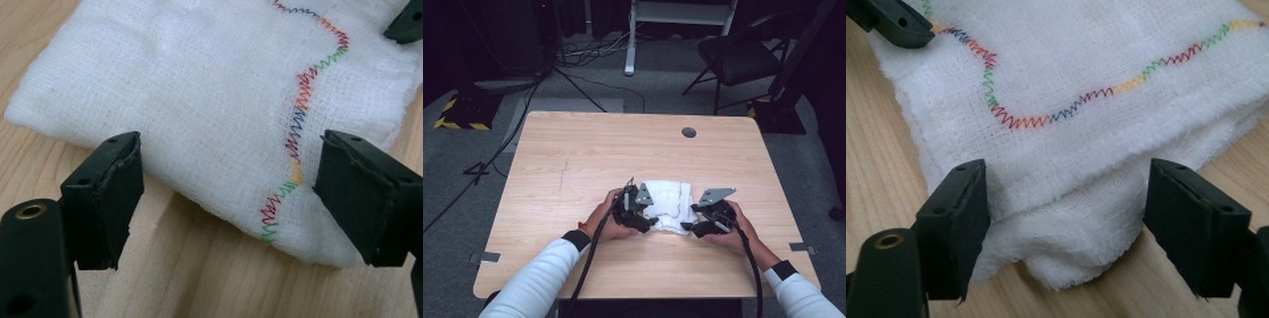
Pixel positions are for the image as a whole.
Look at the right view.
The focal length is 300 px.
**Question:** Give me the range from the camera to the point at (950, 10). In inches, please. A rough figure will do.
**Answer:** 5 inches.

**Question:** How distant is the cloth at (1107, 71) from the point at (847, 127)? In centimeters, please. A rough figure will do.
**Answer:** 11 centimeters.

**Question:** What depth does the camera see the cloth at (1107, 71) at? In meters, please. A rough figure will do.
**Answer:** 0.11 meters.

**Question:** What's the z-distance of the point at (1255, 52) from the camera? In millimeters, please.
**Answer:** 114 millimeters.

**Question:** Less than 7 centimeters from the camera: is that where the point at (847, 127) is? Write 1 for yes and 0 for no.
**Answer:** 0

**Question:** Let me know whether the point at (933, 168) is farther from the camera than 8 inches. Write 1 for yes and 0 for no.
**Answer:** 0

